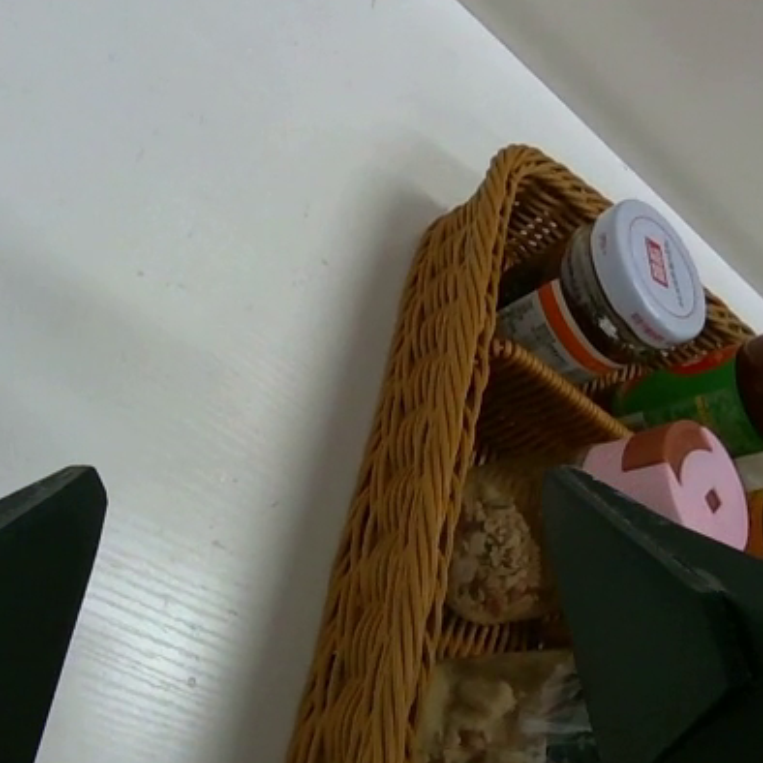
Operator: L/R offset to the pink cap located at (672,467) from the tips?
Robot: right: 10.6 centimetres
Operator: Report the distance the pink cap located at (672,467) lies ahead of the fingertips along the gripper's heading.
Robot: 4.8 centimetres
